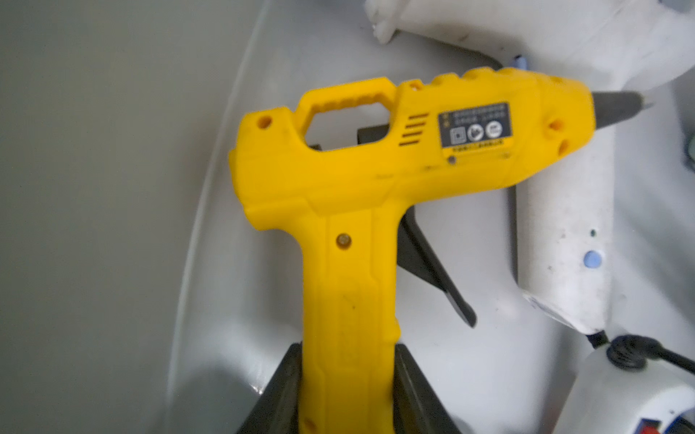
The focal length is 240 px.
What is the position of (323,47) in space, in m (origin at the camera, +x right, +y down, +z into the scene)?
(-0.010, -0.065, 0.100)

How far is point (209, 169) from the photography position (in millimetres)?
94

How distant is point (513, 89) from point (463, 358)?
113mm

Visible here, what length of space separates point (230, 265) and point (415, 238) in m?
0.073

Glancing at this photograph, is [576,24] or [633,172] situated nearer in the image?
[576,24]

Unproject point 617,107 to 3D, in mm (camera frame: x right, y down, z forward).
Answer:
(83, -31, 74)

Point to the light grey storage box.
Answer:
(93, 187)

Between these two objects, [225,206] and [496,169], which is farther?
[225,206]

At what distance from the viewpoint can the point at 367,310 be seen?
0.227 feet

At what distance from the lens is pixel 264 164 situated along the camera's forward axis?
0.216 ft

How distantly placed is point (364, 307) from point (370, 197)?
2.9cm

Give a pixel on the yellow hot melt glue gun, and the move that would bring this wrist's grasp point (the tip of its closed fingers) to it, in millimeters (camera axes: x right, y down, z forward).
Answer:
(345, 180), offset (0, -59, -30)

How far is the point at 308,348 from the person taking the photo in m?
0.071

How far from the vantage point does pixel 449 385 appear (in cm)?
11.9

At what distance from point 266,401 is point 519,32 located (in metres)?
0.140

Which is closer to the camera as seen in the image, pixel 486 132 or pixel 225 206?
pixel 486 132

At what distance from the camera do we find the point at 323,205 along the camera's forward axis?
0.219ft

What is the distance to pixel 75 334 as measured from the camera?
97 millimetres

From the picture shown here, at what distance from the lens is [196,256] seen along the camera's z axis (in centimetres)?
9.0
